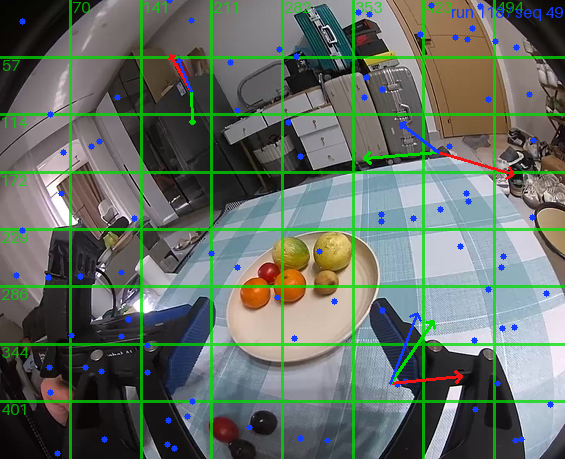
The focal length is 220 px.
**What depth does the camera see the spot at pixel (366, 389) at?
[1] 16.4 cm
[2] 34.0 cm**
1

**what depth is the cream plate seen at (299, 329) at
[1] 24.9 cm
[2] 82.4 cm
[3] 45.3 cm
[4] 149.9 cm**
1

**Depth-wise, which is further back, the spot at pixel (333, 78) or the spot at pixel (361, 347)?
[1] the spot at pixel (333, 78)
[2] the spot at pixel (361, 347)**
1

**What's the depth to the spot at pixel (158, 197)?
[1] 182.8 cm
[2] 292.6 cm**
2

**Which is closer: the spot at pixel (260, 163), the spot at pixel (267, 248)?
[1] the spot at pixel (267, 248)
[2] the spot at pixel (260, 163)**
1

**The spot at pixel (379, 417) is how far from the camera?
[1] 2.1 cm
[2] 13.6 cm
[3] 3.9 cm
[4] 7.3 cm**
2

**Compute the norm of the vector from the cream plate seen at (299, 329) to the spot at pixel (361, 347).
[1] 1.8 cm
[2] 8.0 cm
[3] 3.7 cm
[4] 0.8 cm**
2

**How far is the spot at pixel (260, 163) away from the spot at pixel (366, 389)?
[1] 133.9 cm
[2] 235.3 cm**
2

